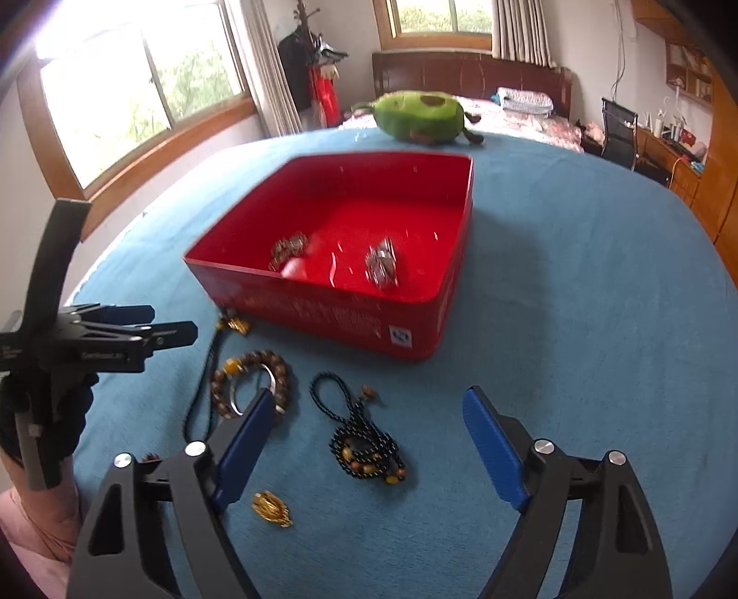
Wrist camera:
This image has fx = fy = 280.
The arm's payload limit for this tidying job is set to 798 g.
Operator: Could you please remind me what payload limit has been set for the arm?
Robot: The arm's payload limit is set to 798 g.
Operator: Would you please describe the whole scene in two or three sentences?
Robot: Several pieces of jewellery and beaded cords lie on a large cloth-covered surface, with a few more inside an open container. Gripper jaws frame the lower part of the view, and another gripper is visible at the left. Behind are a bed, windows with curtains, a coat stand and a desk with a chair.
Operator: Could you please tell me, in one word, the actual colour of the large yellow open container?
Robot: Red
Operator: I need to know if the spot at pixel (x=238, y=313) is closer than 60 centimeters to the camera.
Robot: yes
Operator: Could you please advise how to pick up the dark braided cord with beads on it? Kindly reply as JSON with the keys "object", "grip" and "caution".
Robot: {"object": "dark braided cord with beads", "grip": "close gently around the bundled part of the cord", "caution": "lift slowly so the loose loop does not snag on nearby items"}
